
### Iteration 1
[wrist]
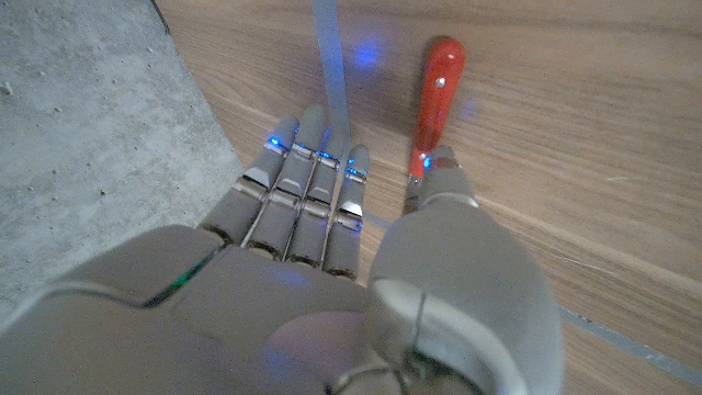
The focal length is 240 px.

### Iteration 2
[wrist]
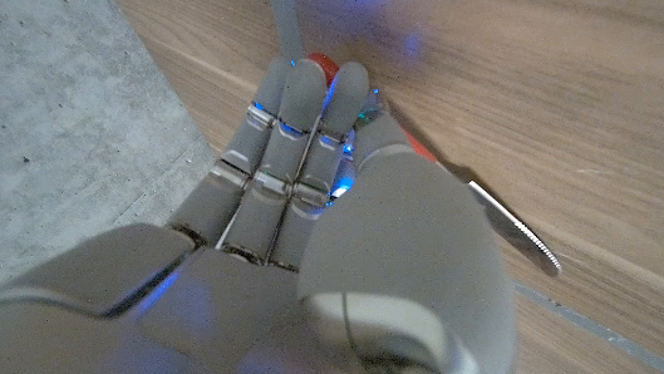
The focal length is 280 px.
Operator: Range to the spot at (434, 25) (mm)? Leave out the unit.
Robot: 122
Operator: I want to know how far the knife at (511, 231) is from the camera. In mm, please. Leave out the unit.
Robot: 184
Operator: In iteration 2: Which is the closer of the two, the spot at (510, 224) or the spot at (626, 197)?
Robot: spot at (626, 197)
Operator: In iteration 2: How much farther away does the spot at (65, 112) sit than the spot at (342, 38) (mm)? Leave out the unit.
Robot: 133
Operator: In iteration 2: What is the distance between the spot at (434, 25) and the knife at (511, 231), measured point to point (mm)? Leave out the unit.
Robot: 135
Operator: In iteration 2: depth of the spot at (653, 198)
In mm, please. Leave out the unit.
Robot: 119
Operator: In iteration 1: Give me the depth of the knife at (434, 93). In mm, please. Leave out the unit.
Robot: 131
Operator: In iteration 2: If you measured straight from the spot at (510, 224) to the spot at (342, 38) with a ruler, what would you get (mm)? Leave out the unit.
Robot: 150
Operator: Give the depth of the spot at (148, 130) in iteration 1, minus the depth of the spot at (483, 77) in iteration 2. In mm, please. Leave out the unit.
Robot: 167
